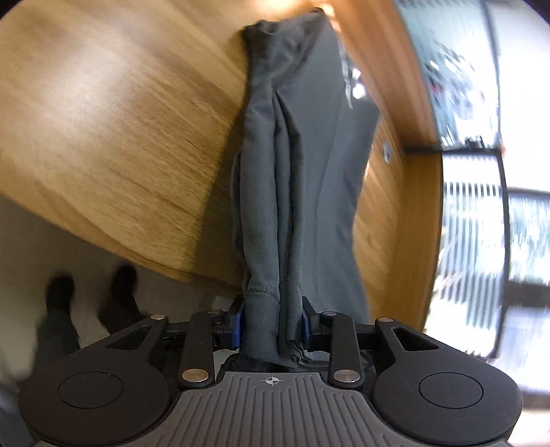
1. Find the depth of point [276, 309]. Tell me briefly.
0.150 m from the camera.
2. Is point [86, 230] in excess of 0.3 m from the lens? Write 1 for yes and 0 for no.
0
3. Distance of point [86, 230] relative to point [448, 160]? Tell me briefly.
Around 0.787 m, point to point.
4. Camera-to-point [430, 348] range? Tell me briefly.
The depth is 0.068 m.
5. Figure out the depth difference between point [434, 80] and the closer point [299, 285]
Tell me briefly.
That's about 0.269 m.
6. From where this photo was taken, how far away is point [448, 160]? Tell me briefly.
Approximately 0.586 m.
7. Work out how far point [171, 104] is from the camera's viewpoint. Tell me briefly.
It's roughly 0.165 m from the lens.
